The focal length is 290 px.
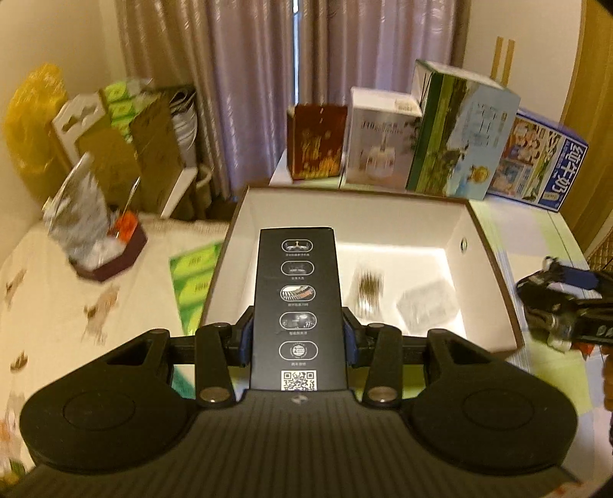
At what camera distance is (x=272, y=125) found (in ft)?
4.868

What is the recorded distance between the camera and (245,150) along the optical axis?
158.5 centimetres

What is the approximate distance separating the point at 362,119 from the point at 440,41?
1.066 meters

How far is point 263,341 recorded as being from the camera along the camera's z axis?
0.118 metres

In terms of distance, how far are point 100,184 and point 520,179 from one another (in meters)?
1.327

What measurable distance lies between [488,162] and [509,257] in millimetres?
204

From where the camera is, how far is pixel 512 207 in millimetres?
557

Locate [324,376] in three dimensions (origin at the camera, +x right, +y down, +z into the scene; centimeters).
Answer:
(1.0, 5.4, 10.7)

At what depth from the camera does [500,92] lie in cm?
37.7

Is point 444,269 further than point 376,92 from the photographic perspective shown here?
No

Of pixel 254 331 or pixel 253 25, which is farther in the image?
pixel 253 25

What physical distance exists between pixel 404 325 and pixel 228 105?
4.674 feet

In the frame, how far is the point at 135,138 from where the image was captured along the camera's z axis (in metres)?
0.807

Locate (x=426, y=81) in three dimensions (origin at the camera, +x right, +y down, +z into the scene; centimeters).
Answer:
(22.9, -29.4, 42.2)

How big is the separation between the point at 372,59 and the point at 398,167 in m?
0.931

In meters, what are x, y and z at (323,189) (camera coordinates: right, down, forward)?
(0.033, -0.075, 0.398)

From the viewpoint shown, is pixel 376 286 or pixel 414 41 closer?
pixel 376 286

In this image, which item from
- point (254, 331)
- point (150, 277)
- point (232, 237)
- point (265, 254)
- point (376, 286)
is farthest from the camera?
point (150, 277)

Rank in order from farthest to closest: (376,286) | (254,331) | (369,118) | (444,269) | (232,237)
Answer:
(369,118)
(444,269)
(376,286)
(232,237)
(254,331)

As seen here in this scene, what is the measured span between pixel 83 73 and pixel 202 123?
0.800m

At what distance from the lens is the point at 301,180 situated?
0.595 metres

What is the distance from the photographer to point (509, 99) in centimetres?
38.1

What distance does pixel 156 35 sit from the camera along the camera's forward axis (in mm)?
1116
